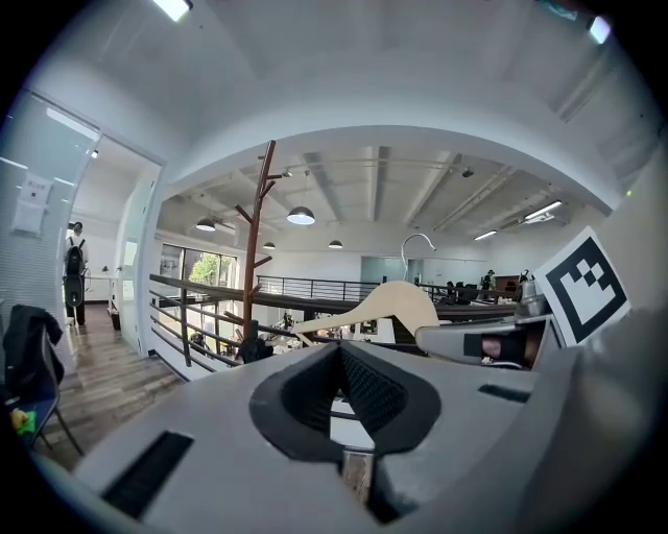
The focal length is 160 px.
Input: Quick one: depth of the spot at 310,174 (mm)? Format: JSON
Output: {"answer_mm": 3410}
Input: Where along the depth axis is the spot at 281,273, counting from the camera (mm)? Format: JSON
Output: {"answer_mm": 6746}
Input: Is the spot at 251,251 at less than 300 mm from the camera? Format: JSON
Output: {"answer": false}
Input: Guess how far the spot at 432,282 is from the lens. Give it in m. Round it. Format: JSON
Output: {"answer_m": 5.85}
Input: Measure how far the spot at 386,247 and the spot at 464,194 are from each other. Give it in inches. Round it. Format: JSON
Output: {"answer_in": 128}
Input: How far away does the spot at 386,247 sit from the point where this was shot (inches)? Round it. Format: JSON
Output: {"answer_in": 235}
